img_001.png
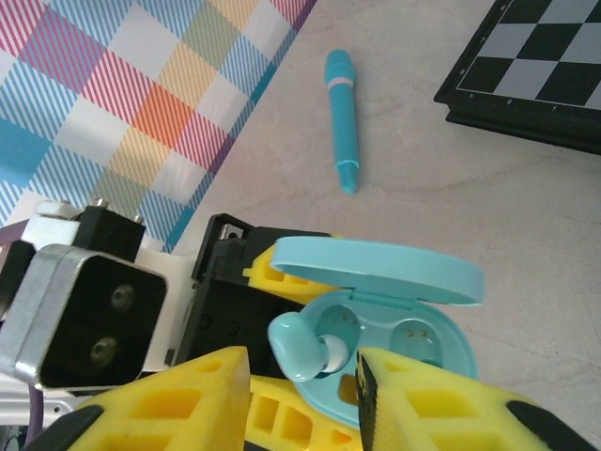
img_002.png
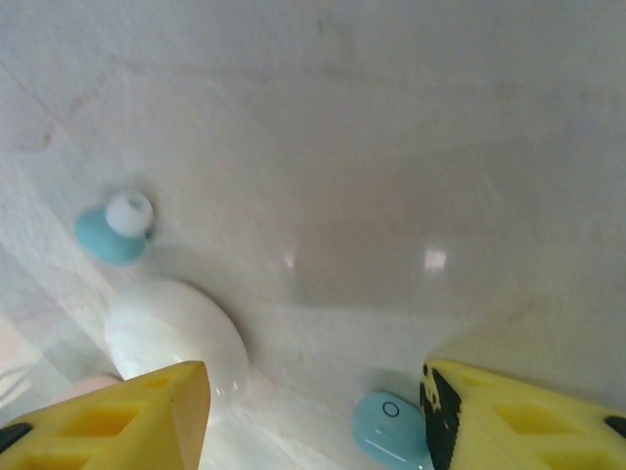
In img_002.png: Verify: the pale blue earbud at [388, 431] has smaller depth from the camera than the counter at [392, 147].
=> No
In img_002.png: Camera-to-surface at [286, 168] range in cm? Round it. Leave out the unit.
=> 9
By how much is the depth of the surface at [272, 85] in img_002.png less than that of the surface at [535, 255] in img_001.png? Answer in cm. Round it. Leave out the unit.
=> 25
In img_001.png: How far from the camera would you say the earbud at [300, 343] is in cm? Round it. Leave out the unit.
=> 11
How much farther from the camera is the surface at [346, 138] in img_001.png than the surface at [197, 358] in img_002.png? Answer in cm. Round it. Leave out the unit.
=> 38
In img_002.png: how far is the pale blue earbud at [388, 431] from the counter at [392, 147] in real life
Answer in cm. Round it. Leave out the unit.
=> 7
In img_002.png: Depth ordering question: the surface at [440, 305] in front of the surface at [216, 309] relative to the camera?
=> Yes
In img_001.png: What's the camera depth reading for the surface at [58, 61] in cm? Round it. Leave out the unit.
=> 56
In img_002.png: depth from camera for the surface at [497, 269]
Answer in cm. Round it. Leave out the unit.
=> 7
